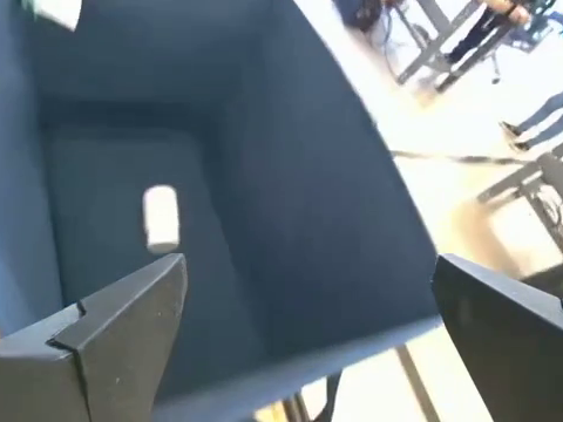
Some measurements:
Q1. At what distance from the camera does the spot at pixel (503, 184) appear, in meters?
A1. 2.528 meters

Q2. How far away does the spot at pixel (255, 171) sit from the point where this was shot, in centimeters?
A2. 44.2 centimeters

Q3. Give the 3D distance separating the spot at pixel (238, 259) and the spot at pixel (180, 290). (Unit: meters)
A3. 0.382 meters

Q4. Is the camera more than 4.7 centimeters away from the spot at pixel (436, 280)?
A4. yes

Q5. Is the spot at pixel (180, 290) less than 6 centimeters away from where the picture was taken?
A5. no

